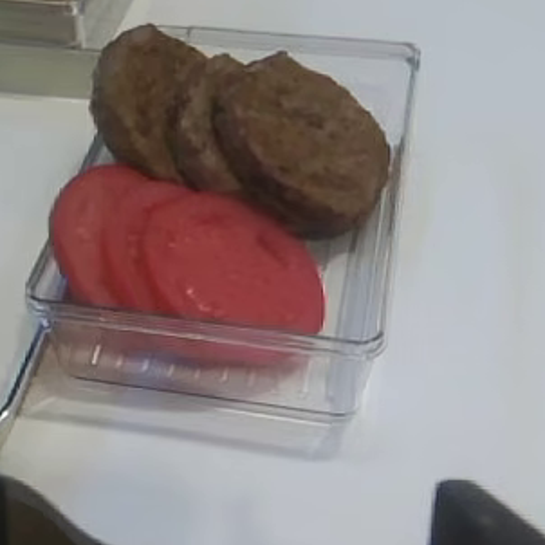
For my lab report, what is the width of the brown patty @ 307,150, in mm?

83 millimeters

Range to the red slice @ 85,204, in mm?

349 millimeters

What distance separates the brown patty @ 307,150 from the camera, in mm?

391 millimeters

